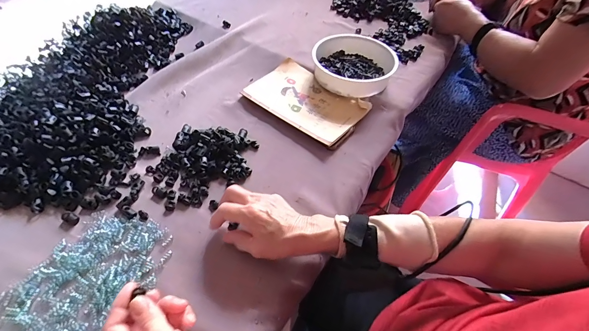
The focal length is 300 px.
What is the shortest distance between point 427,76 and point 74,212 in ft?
2.216

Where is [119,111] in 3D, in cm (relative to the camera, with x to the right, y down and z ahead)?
(-29.9, -9.3, 50.7)

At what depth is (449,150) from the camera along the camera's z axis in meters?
0.805

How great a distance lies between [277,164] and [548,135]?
0.662m

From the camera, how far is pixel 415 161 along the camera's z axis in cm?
87.1

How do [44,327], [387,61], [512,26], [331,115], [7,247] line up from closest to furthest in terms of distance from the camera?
[44,327]
[7,247]
[331,115]
[387,61]
[512,26]

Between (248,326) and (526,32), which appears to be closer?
(248,326)

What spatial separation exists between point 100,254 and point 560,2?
34.83 inches

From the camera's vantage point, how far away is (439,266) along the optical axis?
342mm

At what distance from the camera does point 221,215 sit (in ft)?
1.163

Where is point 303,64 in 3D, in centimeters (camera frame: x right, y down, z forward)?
(2.0, -21.7, 63.4)

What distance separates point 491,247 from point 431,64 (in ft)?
1.593

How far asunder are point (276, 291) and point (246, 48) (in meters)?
0.516

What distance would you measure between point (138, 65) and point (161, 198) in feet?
1.111

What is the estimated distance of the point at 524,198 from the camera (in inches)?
34.82

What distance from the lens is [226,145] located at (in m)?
0.467

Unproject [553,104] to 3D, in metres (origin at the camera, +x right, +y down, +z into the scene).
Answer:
(0.573, -0.134, 0.657)

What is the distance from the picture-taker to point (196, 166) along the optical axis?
17.88 inches

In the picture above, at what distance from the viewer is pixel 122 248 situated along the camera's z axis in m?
0.371

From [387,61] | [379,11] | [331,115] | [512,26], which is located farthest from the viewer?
[379,11]

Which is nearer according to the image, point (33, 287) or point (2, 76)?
point (33, 287)

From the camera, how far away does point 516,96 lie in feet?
2.296

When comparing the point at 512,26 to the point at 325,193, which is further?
the point at 512,26
